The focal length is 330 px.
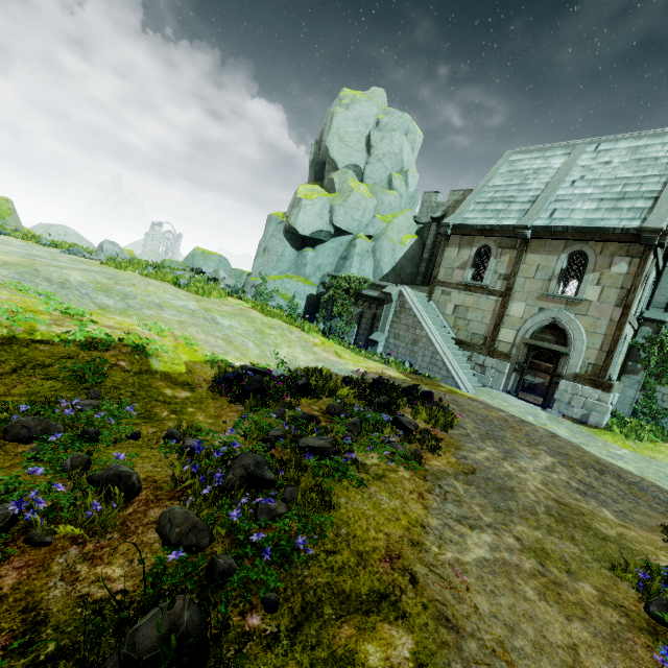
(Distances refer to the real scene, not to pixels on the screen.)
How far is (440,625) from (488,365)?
14.1m

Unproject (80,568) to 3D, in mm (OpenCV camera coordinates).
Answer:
(-1955, 1810, 2580)

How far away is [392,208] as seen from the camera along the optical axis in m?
24.5

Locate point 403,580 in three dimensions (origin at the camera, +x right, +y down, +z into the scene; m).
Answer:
(0.68, 2.41, 3.26)

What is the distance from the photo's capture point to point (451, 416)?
8758mm

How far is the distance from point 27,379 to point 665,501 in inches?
497

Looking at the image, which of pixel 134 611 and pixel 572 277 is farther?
pixel 572 277

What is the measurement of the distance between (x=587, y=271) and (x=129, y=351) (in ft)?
52.7

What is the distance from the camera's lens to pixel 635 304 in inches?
526

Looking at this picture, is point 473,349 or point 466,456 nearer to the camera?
point 466,456

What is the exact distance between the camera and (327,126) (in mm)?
26391

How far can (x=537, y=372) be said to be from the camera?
16141mm

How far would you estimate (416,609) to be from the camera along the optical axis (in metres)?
2.99

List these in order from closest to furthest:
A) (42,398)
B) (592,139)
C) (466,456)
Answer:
(42,398)
(466,456)
(592,139)

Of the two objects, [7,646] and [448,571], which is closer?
[7,646]

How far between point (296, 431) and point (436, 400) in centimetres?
687

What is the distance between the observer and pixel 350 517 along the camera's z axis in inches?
158

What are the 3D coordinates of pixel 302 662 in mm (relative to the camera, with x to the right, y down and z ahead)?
(-222, 2288, 2328)

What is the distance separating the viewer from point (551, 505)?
5.66 metres

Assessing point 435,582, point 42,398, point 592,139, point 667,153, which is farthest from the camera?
point 592,139

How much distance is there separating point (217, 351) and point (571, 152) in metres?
20.0

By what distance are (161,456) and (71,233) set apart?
7206cm

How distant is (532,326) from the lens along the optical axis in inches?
574
